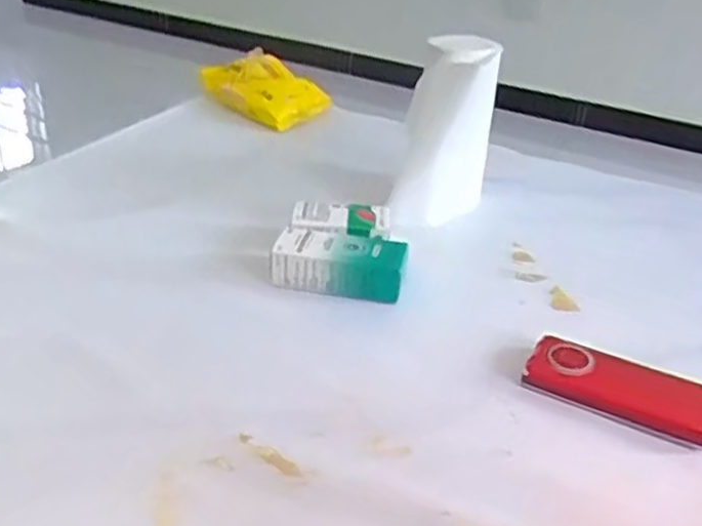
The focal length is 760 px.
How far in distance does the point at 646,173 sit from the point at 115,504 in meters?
1.10

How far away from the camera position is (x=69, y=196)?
673mm

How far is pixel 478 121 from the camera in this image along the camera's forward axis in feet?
2.14

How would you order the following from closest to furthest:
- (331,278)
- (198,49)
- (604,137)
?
(331,278) < (604,137) < (198,49)

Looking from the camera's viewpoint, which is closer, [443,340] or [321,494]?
[321,494]

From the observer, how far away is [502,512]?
1.412 feet

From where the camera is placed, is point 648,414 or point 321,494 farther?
point 648,414

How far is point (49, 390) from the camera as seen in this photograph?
480 millimetres

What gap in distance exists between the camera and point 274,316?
1.771ft

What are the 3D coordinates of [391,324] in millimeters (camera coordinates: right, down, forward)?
(29, 44, 538)

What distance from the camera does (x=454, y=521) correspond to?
414 millimetres

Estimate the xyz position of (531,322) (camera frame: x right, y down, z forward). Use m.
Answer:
(0.133, 0.044, 0.559)

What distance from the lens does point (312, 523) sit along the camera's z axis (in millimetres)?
411

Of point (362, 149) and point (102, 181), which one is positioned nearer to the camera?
point (102, 181)

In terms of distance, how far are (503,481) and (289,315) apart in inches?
7.37

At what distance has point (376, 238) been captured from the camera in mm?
601

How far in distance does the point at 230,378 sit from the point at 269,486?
0.09 metres

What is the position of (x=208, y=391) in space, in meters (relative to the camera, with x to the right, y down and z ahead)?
(-0.091, 0.082, 0.486)

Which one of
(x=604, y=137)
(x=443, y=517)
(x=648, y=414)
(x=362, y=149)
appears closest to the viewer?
(x=443, y=517)

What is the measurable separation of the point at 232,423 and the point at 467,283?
0.693ft

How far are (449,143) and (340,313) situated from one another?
223 mm

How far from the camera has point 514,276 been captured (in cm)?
60.1

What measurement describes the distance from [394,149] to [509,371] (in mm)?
294
